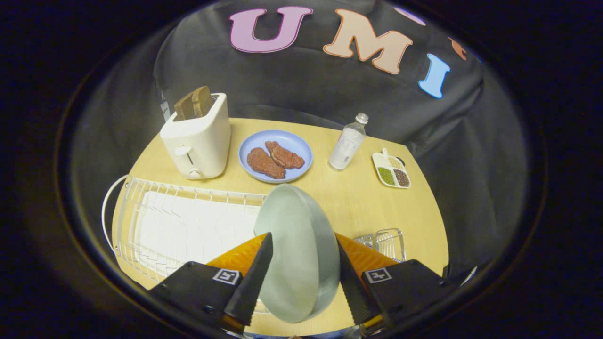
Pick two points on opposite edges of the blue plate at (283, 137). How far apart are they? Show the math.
Physical span: about 21.5 cm
Opposite edges: (238, 156), (312, 156)
Apparent span = 312 - 238 = 74 px
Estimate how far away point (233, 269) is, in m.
0.074
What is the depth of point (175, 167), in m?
0.342
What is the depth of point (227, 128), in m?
0.401
